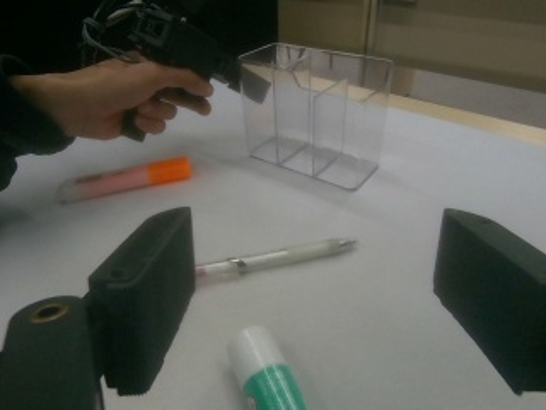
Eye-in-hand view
Q1. How far do you reckon the tube @ (268, 378) is from the box @ (316, 115)?
A1. 0.21 metres

Q2. If I'm looking through this camera, how far away is pixel (343, 29)?
A2. 1.81 metres

Q3. What's the length of the vector from pixel (507, 111) to pixel (253, 202)?
A3. 2.19 metres

Q4. So which is further, the box @ (316, 115) or the tube @ (268, 378)?
A4. the box

Q5. What is the distance between the camera and pixel (219, 376)?
A5. 0.20 metres

Q6. What is the Euclidean distance between pixel (495, 373) and pixel (111, 335)?
A6. 0.21 metres

Q7. Range to pixel (253, 202)?
A7. 0.33 metres

